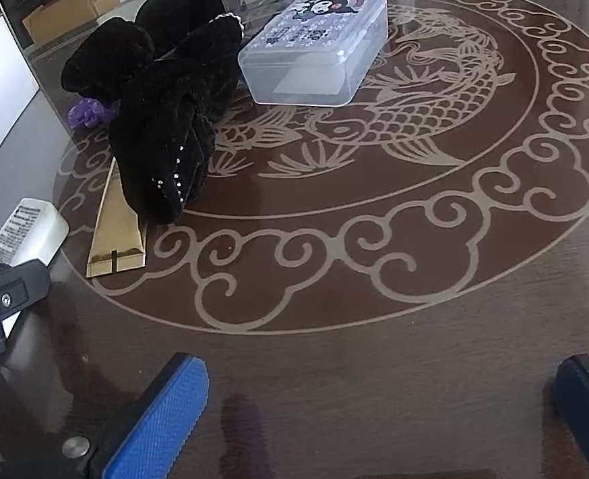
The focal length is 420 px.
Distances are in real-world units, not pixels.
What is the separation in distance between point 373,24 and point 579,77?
0.421ft

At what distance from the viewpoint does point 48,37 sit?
2.393 metres

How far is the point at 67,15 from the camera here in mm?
2288

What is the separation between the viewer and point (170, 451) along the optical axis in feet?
0.308

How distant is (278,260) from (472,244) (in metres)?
0.075

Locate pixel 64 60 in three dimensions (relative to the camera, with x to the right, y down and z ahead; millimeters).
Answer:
(-307, -221, 439)

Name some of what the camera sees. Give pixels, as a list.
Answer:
- clear lidded box [317,45]

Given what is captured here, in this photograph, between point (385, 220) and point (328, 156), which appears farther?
point (328, 156)

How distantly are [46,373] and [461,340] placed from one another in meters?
0.178

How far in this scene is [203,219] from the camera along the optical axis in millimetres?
189

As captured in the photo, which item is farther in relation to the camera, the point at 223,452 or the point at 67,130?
the point at 67,130

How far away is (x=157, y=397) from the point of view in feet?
0.314

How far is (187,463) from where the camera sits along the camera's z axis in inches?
4.86

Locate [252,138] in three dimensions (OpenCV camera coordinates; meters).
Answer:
(-0.023, -0.053, 0.217)

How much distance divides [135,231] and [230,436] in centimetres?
10.3

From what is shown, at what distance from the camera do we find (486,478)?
96mm

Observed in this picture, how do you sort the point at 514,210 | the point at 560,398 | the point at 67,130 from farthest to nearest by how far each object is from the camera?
the point at 67,130
the point at 514,210
the point at 560,398

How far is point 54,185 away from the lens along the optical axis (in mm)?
250
